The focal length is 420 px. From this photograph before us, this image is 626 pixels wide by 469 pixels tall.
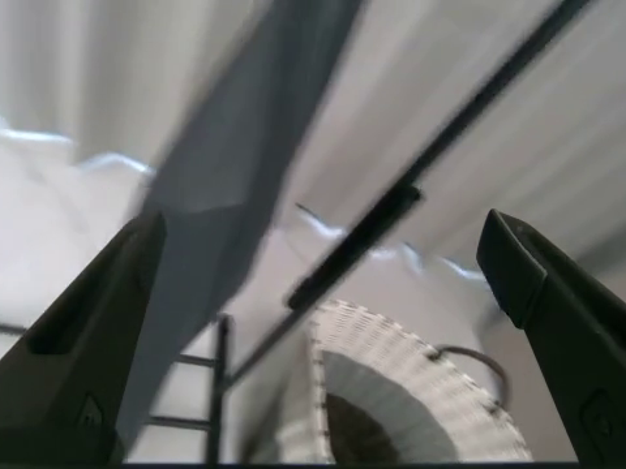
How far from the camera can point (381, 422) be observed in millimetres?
903

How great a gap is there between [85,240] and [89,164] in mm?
248

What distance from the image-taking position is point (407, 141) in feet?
3.871

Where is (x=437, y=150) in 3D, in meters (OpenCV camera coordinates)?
(0.135, -0.092, 0.466)

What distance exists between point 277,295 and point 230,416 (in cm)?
37.1

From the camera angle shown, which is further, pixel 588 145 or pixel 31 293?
pixel 588 145

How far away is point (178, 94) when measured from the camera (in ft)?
3.307

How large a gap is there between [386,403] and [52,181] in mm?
993

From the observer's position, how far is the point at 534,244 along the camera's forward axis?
162mm

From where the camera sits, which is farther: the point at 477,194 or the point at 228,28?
the point at 477,194

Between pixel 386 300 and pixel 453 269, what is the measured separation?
40.1 centimetres

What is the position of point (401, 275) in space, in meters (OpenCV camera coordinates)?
(0.311, 0.145, 1.523)

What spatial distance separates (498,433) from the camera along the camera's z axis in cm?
72.6

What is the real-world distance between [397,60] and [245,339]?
2.559 ft

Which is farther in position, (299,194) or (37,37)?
(299,194)

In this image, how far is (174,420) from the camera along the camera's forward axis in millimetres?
875

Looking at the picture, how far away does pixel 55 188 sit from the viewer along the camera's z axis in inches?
41.99

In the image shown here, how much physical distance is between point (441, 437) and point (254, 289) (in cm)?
60.3

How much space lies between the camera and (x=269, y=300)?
1194 millimetres

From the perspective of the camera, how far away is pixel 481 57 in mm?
993

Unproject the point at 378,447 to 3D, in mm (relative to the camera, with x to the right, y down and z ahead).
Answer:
(141, 462, 916)
